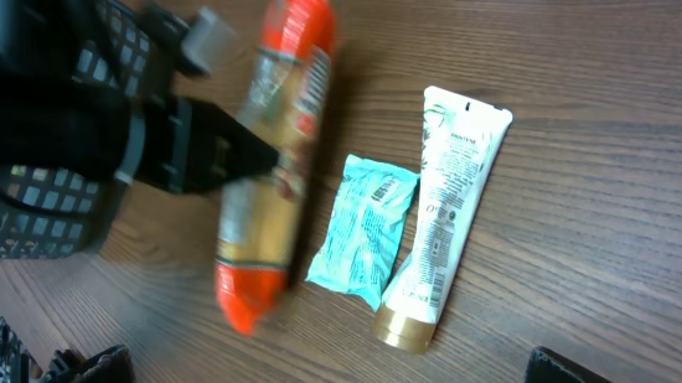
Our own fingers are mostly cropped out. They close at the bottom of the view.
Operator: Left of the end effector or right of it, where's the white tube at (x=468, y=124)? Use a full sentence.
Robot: Relative to the end effector, the white tube at (x=468, y=124) falls on the right.
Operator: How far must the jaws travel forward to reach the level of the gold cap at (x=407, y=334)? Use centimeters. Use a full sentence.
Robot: The gold cap at (x=407, y=334) lies ahead of the gripper tips, along the gripper axis, by 16.9 cm.
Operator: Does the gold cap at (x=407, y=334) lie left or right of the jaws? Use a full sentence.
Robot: To line up with the gold cap at (x=407, y=334), the gripper must shift right.
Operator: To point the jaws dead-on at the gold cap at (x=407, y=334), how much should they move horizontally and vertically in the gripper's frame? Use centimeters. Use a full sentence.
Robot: To center the gold cap at (x=407, y=334) on the tool axis, the gripper moves 5.9 cm to the right and 13.2 cm down.
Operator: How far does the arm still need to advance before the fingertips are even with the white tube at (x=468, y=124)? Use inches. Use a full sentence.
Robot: The fingertips would draw level with the white tube at (x=468, y=124) after a forward move of 9.7 in.
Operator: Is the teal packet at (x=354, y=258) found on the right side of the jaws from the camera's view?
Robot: Yes.
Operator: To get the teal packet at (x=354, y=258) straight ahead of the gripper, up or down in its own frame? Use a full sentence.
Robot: To aim directly at the teal packet at (x=354, y=258), the end effector must shift, in its own frame, down.
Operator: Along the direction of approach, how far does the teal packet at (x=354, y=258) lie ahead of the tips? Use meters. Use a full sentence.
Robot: The forward distance from the fingertips along the gripper's pointing direction to the teal packet at (x=354, y=258) is 0.234 m.
